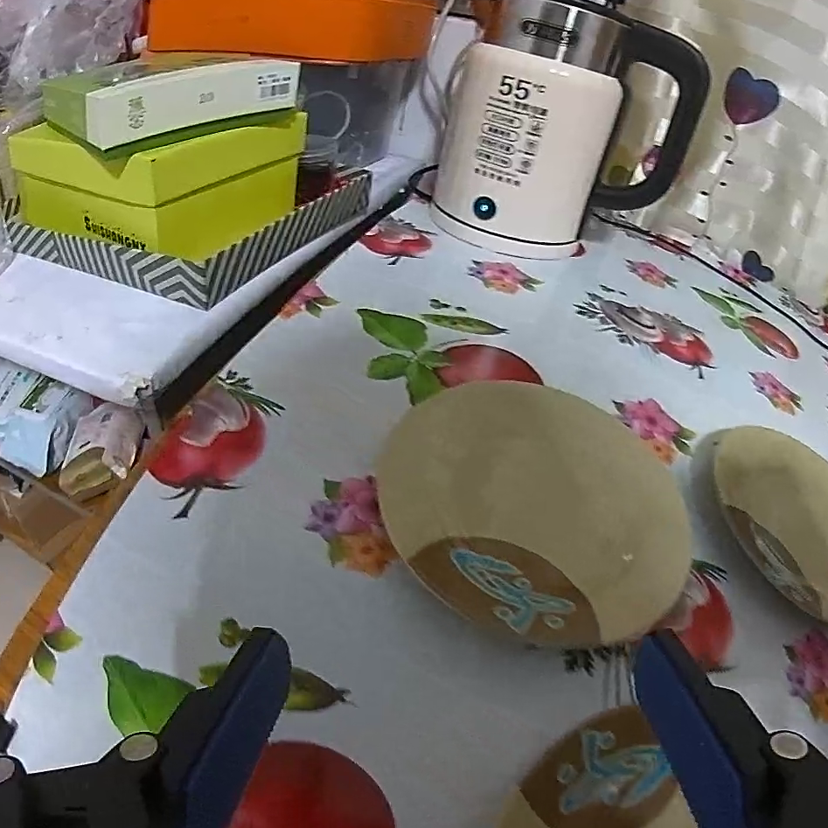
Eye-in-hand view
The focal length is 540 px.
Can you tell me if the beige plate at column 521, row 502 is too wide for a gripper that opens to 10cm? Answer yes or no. yes
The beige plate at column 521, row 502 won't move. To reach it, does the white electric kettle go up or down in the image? down
